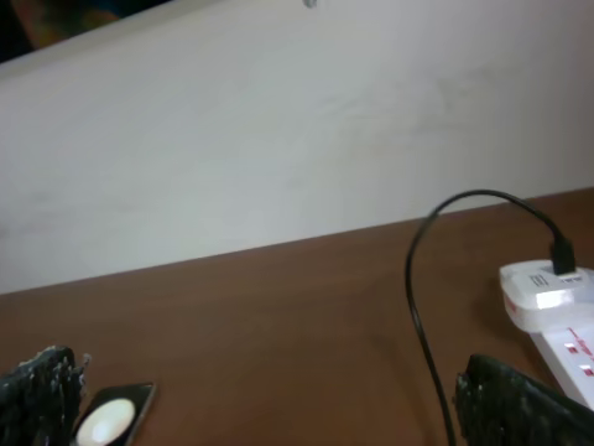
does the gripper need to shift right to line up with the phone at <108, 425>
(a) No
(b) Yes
(a) No
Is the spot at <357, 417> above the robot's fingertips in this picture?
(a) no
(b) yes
(a) no
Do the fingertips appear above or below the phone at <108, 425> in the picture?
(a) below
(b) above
(b) above
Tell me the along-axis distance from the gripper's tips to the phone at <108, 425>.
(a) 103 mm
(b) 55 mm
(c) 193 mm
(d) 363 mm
(c) 193 mm
